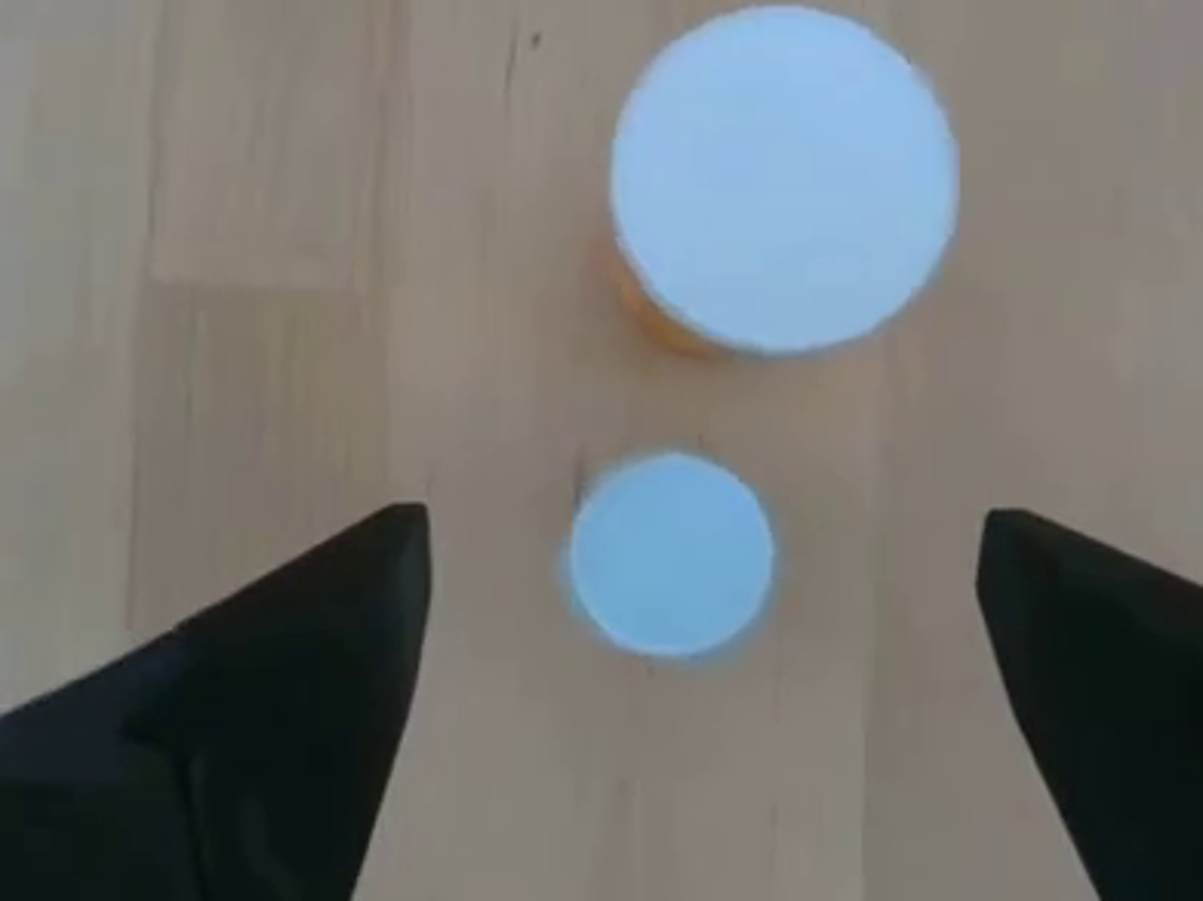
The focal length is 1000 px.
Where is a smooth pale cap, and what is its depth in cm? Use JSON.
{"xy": [783, 155], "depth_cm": 12.7}
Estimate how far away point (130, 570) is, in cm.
18.6
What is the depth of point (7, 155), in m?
0.188
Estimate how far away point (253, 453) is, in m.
0.188
